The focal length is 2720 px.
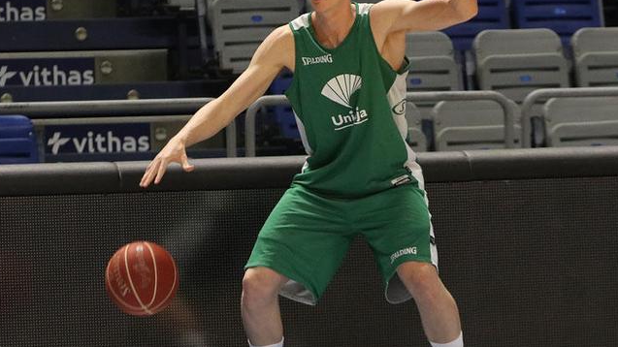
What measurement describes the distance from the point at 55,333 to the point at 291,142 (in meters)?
7.88

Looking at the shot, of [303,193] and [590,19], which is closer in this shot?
[303,193]

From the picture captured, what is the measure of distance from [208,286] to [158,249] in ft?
2.95

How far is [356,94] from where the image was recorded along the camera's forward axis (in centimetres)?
1085

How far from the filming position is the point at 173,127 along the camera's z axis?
775 inches

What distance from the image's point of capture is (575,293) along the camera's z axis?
12053 mm

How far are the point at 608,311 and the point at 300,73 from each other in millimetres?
2055

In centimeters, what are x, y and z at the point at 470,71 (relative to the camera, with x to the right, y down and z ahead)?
(121, -77, 2044)

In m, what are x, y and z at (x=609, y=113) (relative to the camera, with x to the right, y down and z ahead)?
(2.09, -0.42, 18.89)

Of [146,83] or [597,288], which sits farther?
[146,83]

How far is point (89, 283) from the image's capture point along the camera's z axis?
11292 mm

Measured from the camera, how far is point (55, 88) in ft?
65.1

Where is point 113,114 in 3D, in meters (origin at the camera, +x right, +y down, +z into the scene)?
(-1.49, -0.45, 20.64)

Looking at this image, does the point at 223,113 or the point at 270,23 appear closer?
the point at 223,113

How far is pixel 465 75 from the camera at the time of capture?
20581 millimetres

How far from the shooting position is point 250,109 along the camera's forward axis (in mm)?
12784

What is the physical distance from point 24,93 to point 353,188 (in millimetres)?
9259

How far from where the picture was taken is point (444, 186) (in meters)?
11.8

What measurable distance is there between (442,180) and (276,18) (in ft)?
27.2

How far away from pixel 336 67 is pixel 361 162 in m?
0.40

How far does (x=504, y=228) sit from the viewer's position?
11946 mm
